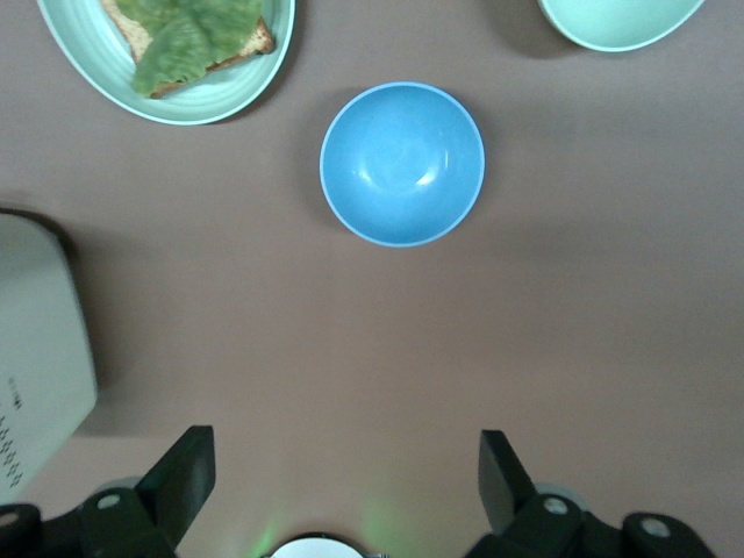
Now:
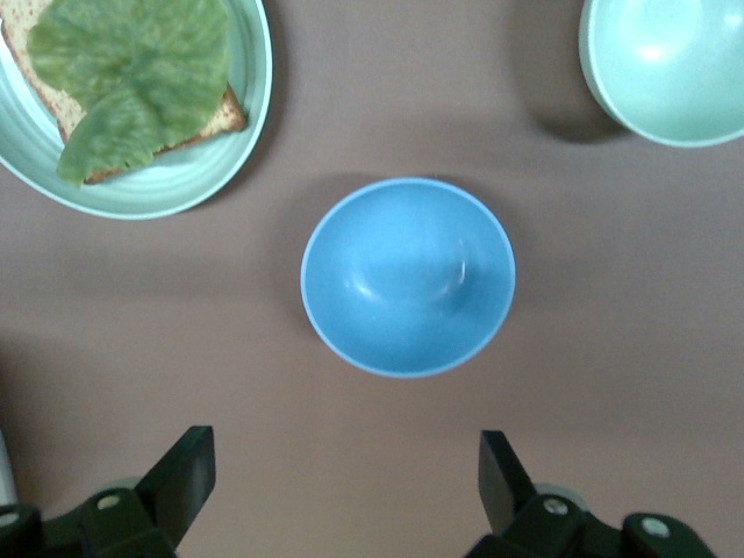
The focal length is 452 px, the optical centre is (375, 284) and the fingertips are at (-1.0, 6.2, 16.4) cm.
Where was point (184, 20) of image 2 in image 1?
out of view
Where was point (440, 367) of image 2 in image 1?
[428, 235]
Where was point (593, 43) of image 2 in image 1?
out of view
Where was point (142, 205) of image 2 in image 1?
[193, 115]
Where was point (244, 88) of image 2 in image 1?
[272, 19]
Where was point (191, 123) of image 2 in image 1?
[233, 44]
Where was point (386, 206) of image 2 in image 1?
[384, 105]
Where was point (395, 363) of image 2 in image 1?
[395, 236]
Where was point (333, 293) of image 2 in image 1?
[345, 179]
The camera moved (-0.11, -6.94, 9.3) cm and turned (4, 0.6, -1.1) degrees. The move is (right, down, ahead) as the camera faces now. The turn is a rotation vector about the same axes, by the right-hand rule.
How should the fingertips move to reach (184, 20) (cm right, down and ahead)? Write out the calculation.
Match in image 1: out of view, so can't triangulate
Estimated depth ≈ 25.4 cm
Right of the camera ≈ -10.9 cm
Down from the camera ≈ -15.0 cm
From the fingertips = (right, down, depth) - fingertips = (-10.9, -15.0, 25.4) - (-1.0, 6.2, 16.4) = (-9.9, -21.2, 9.0) cm
If I closed now, would that point be between the fingertips? no
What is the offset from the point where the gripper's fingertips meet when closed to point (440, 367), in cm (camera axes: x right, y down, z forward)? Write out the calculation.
Match in image 1: (428, 235)
Lens distortion: small
Corrected for the turn = (428, 235) rotated by (-4, -0.6, 1.1) degrees = (424, 268)
Shift in y = 268 - 367 = -99 px
Pixels from centre = 268 - 284 = -16 px
Depth = (focal length * move down - pixels from centre * move ahead) / shift = (452 * (-6.94) - (-16) * 9.3) / (-99) = (-3136.88 - (-148.8)) / (-99) = -2988.08 / (-99) = 30.2 cm
Right of the camera = (x - centre x) * depth / focal length = (440 - 375) * 30.2 / 452 = 4.3 cm
Down from the camera = (y - centre y) * depth / focal length = (367 - 284) * 30.2 / 452 = 5.5 cm
From the fingertips = (right, down, depth) - fingertips = (4.3, 5.5, 30.2) - (-1.0, 6.2, 16.4) = (5.3, -0.7, 13.8) cm
If I closed now, would that point be between the fingertips? no
